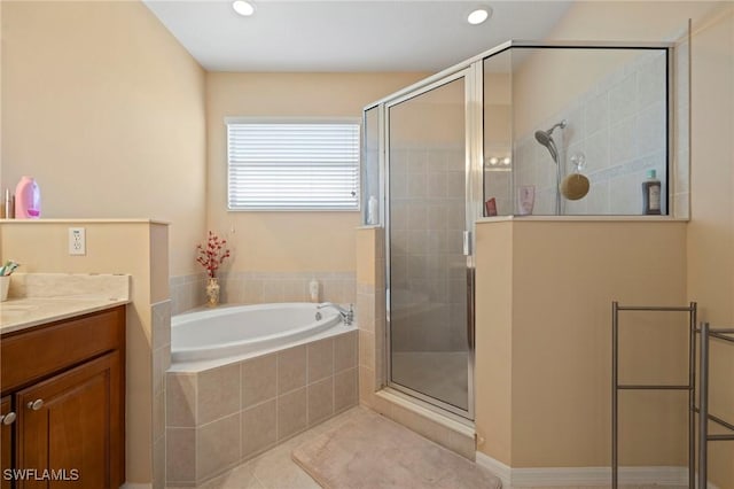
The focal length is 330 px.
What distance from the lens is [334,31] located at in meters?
2.43

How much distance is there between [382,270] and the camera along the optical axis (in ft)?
7.00

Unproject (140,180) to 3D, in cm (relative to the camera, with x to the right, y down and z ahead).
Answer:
(-151, -43, 219)

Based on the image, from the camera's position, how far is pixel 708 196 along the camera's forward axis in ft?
4.47

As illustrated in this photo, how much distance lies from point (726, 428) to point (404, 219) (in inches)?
68.6

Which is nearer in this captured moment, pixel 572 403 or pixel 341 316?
pixel 572 403

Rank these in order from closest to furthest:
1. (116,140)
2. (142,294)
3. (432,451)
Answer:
(142,294) → (432,451) → (116,140)

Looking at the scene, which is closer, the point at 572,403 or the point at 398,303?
the point at 572,403

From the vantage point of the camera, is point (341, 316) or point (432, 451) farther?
point (341, 316)

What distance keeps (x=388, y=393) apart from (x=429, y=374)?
0.93 ft

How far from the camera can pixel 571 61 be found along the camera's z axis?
1.88 m

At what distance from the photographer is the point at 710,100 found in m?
1.35

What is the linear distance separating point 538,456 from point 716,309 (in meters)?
0.97

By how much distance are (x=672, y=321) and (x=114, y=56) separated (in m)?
3.30

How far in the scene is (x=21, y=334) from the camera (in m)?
0.99

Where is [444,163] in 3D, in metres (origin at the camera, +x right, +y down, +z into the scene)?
(0.51, -0.53, 2.14)

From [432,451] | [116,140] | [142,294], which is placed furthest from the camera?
[116,140]

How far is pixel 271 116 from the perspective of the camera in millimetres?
3002

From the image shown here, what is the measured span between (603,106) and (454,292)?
134 centimetres

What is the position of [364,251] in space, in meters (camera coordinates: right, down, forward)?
(-0.02, 0.05, 2.15)

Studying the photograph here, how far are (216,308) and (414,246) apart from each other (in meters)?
1.77

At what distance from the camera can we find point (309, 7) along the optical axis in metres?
2.20

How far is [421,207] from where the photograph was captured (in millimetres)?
2203
